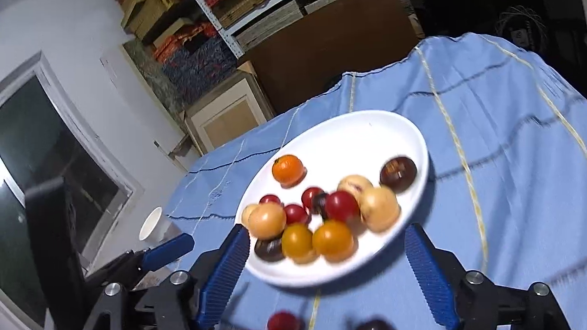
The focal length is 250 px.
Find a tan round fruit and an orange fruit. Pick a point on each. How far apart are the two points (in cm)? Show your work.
Tan round fruit: pixel (380, 208), depth ≈ 21.0 cm
Orange fruit: pixel (289, 171), depth ≈ 34.6 cm
Gap in the image plane ≈ 10.2 cm
Depth gap = 34.6 - 21.0 = 13.6 cm
Total distance = √(gap in the image plane² + depth gap²) = √(10.2² + 13.6²) = 17.0 cm
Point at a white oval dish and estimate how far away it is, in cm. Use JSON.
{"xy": [352, 143], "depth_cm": 35.4}
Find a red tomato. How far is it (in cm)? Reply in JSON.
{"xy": [296, 214], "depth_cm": 27.7}
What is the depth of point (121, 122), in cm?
110.8
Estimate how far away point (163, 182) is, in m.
1.322
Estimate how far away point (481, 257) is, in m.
0.164
